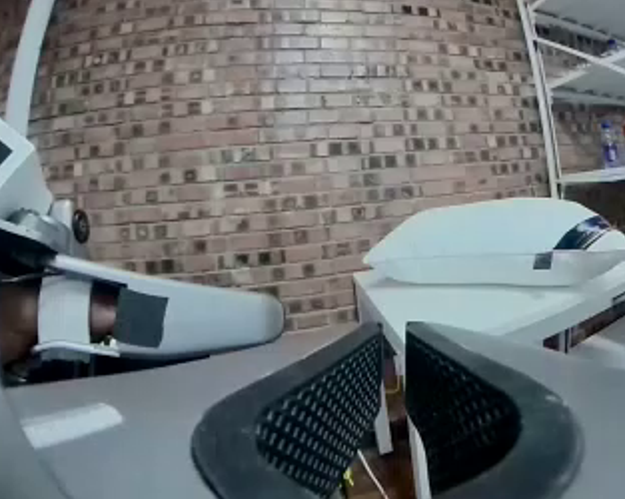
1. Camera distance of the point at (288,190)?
It's about 105.2 centimeters away.
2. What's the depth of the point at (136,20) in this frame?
94.8 centimeters or so.
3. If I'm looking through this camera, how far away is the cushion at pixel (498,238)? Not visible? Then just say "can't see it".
60.0 centimeters, roughly.
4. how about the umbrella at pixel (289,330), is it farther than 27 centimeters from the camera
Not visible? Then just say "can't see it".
can't see it
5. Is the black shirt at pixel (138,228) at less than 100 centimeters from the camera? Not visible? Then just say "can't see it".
can't see it
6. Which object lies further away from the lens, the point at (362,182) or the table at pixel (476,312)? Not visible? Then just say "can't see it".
That would be the point at (362,182).
